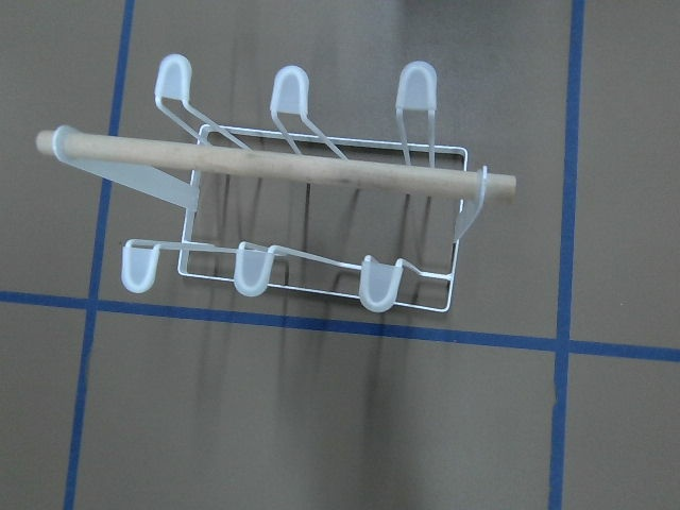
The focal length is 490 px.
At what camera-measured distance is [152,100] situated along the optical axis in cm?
44.7

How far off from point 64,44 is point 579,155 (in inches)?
18.69

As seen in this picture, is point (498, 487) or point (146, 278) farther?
point (498, 487)

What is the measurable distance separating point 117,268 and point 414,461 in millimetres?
302

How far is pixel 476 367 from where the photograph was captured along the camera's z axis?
1.264 ft

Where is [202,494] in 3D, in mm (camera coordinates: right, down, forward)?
(-115, 200, 408)

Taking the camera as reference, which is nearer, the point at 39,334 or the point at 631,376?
the point at 631,376

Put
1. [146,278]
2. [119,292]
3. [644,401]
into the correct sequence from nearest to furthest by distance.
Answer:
1. [146,278]
2. [644,401]
3. [119,292]

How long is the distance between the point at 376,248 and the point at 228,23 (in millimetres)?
244

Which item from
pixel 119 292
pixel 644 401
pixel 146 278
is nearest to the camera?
pixel 146 278

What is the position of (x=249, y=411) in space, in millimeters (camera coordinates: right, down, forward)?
(-77, 132, 408)

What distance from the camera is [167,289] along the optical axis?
0.429m

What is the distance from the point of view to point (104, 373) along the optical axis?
43.0 centimetres

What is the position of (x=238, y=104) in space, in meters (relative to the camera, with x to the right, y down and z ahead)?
(-0.091, -0.131, 0.434)

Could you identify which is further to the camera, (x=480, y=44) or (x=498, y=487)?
(x=480, y=44)

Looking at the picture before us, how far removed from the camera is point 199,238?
42.6 cm

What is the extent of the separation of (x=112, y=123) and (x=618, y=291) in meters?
0.455

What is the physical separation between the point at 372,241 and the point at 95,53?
0.317 metres

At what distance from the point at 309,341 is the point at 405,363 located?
80 millimetres

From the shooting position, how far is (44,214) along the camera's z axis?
1.487ft

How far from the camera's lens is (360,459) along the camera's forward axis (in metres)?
0.392

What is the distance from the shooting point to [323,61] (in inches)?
16.78

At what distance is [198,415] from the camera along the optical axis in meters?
0.414
